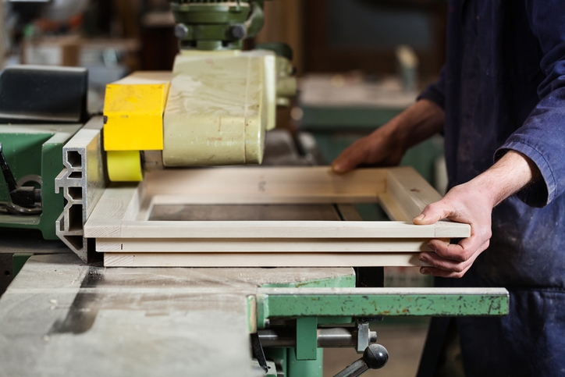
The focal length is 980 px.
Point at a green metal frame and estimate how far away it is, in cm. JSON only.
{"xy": [380, 302], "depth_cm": 127.2}
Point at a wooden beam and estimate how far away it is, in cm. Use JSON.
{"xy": [258, 260], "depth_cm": 137.4}
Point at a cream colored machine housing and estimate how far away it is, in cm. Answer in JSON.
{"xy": [220, 108], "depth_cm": 145.8}
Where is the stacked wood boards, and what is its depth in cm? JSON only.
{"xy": [265, 238], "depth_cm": 136.0}
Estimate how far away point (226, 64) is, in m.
1.55
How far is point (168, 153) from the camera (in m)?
1.44
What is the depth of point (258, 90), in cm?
149.4
